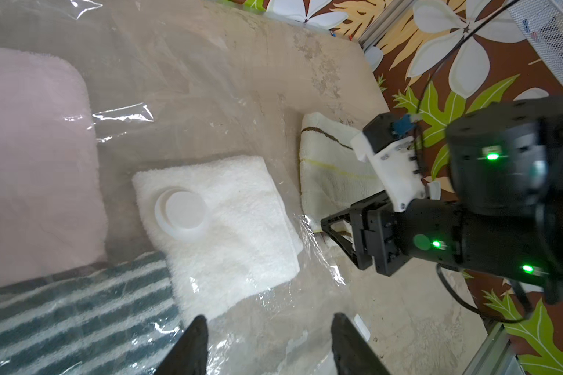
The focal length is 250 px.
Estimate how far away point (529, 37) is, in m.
0.40
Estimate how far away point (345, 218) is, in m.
0.28
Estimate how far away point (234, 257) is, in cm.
25.5
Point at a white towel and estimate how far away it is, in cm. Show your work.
Position in the image: (243, 259)
Opposite edges: (193, 165), (248, 296)
Apparent size = sqrt((248 - 193)^2 + (296 - 165)^2) = 142 px
Actual size: about 14.5 cm
Depth = focal length * actual size / apparent size = 250 * 14.5 / 142 = 25.5 cm
